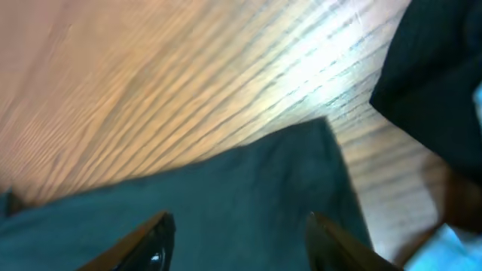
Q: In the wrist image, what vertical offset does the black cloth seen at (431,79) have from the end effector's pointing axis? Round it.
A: 2 inches up
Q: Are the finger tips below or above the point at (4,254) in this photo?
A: above
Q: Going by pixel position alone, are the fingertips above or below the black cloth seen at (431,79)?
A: below
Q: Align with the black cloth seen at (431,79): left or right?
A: right
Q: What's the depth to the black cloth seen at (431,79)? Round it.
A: 4 inches
